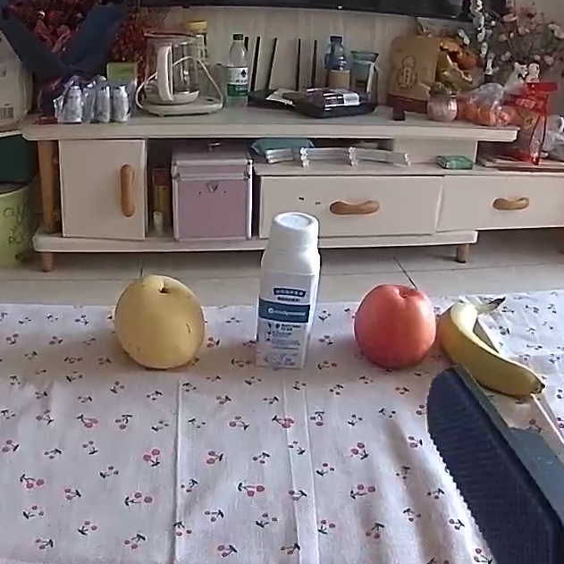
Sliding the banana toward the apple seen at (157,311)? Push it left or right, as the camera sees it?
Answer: Left.
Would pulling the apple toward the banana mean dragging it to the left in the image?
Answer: No.
